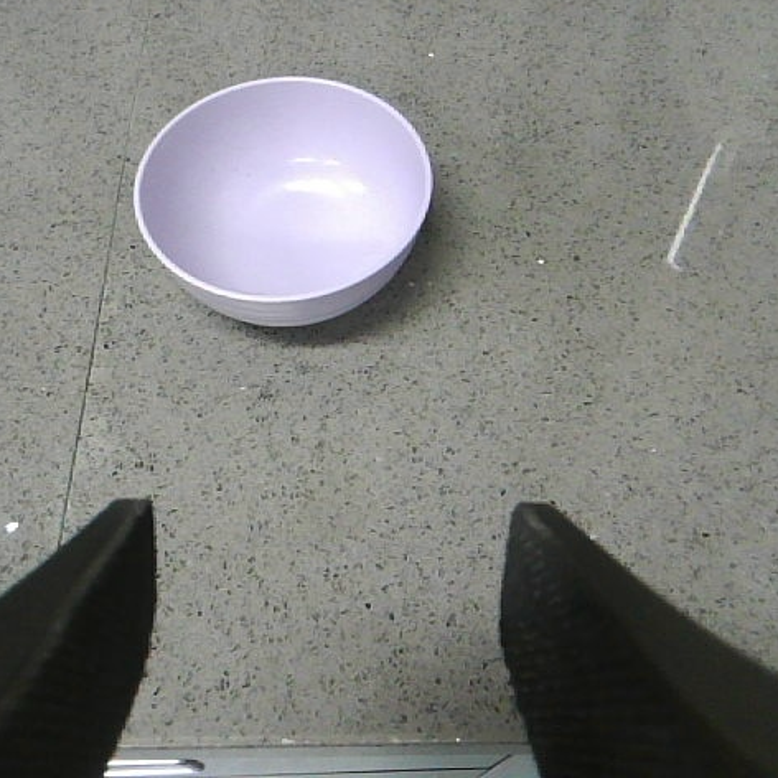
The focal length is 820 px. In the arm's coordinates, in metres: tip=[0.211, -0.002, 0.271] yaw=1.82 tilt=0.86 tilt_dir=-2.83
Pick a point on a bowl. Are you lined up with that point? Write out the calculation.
Bowl: pixel (282, 192)
Spot straight below the gripper: (358, 699)
Offset right in the image: about -0.038 m
Offset up in the image: about 0.240 m
Image right, in the arm's axes = (cos(yaw), sin(yaw)) = (cos(1.82), sin(1.82)) = (-0.247, 0.969)
Image up, in the arm's axes = (-sin(yaw), cos(yaw)) = (-0.969, -0.247)
Move = offset right * image right + offset up * image up = -0.038 * (-0.247, 0.969) + 0.240 * (-0.969, -0.247) = (-0.223, -0.096) m
Goal = tip + move = (0.211, -0.002) + (-0.223, -0.096) = (-0.012, -0.098) m
Length of the move = sqrt((-0.223)^2 + (-0.096)^2) = 0.243 m
Lined up (within 0.02 m)? 0.243 >= 0.02, so no
